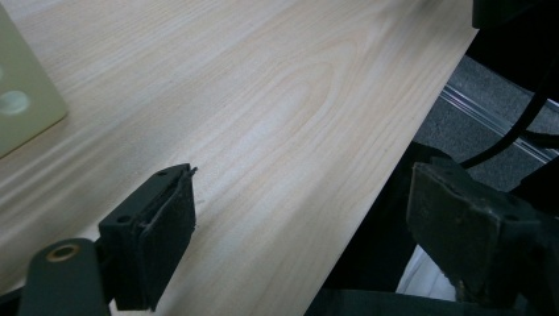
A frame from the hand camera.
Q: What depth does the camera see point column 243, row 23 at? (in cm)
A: Approx. 17.0 cm.
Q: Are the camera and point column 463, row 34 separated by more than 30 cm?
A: No.
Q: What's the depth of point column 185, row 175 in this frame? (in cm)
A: Approx. 8.1 cm.
